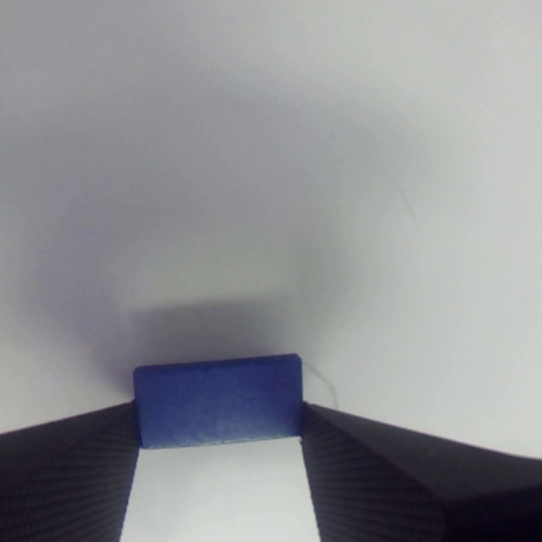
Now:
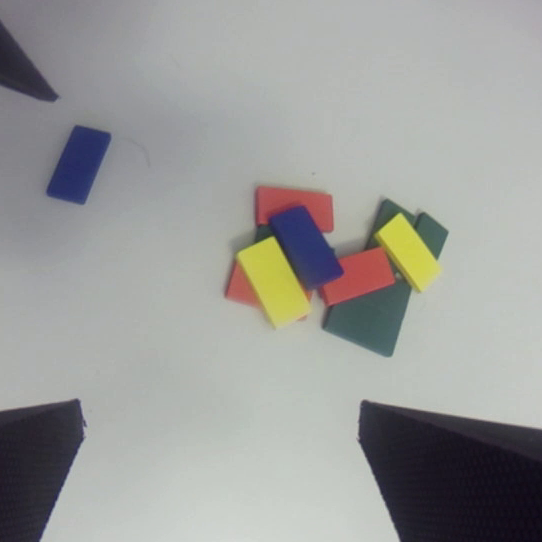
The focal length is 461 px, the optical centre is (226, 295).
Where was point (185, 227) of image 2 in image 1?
hidden
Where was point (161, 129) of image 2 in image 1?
[367, 351]
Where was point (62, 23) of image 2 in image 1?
[202, 53]
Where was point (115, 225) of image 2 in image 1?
[258, 520]
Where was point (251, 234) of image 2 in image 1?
hidden
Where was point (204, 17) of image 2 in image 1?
[455, 109]
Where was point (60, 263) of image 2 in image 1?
out of view
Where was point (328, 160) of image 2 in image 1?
out of view
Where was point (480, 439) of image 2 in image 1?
on the gripper
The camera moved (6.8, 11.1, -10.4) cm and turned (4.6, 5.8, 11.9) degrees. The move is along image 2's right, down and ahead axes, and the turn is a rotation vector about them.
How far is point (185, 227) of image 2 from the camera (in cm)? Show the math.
Same point in image 1: hidden, so can't triangulate
Depth ≈ 23.2 cm
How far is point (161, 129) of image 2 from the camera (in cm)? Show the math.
Same point in image 1: (367, 351)
Lens distortion: too large to triangulate
Depth ≈ 23.9 cm
